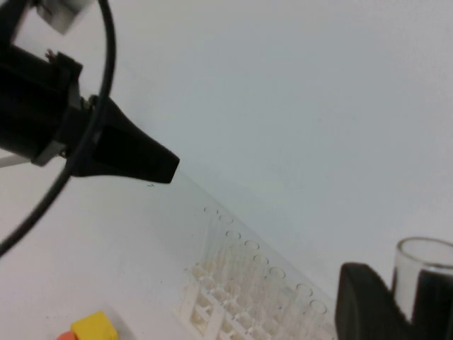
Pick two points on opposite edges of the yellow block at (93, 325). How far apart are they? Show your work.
Real size ≈ 4.0 cm
Edge pixels: (71, 325), (112, 325)
Size in the image = 112 − 71 = 41 px
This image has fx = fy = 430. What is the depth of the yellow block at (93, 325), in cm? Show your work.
Distance from the camera = focal length × real size / size in the image = 430 × 4.0 / 41 = 42.0 cm
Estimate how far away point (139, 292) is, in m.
0.52
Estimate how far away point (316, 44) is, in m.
0.52
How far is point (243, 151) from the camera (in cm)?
63.9
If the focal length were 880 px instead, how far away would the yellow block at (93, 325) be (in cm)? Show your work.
Distance from the camera = focal length × real size / size in the image = 880 × 4.0 / 41 = 85.9 cm
